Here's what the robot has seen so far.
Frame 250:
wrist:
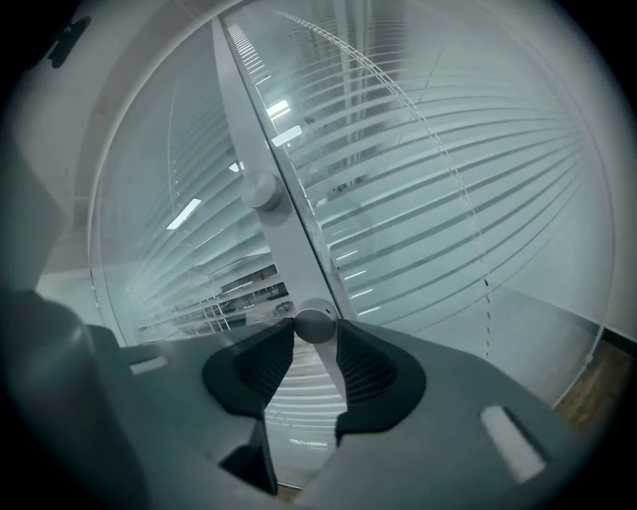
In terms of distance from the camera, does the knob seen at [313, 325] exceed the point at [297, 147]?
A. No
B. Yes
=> A
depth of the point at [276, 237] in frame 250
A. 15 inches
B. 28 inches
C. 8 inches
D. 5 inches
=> D
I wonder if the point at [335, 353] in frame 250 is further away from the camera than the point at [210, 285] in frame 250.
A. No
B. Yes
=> A
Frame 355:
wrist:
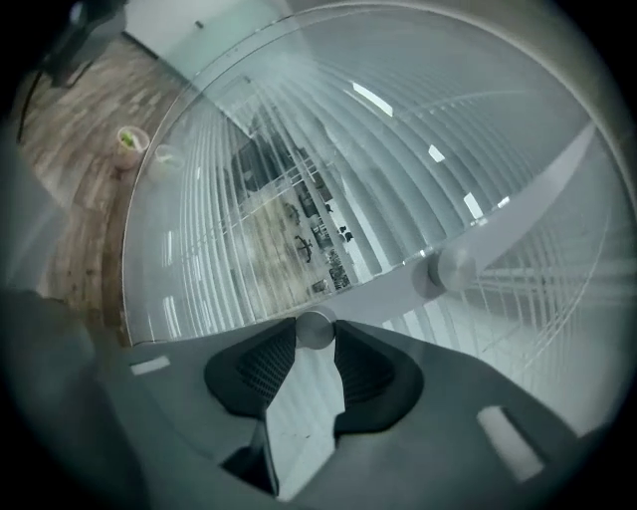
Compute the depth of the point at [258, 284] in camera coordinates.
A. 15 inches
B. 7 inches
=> B
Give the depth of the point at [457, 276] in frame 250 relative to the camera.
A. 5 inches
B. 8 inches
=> A
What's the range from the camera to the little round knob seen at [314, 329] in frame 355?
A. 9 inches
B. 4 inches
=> B
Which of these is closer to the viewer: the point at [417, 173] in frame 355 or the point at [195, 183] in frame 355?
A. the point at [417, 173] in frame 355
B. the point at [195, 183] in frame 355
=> A
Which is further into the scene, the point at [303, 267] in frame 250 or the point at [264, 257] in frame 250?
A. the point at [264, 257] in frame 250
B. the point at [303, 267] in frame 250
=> A
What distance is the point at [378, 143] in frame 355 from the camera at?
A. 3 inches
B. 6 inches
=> B
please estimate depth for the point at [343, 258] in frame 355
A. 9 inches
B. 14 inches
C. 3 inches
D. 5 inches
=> D
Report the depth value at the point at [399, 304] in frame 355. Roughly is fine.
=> 4 inches
